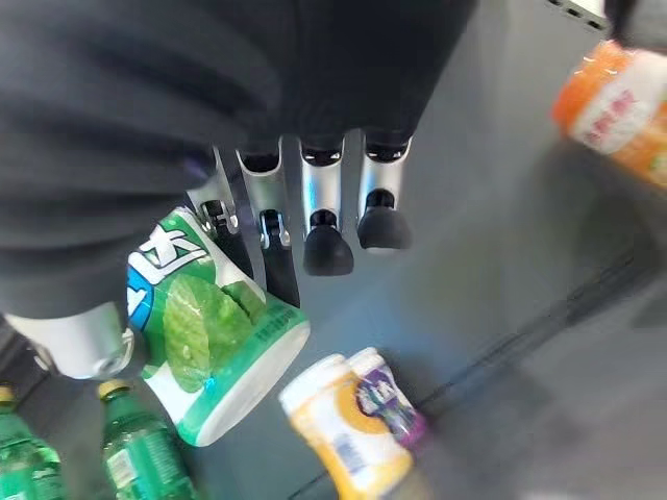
**Question:** What is the depth value of pixel (325,79)?
**Answer:** around 73 millimeters

**Question:** Along the viewing direction, how far away is pixel (258,183)?
**Answer:** around 124 millimeters

**Question:** For this image, determine the depth of pixel (201,153).
**Answer:** around 69 millimeters

**Question:** Tell me the distance between pixel (389,85) and pixel (258,183).
**Answer:** around 62 millimeters

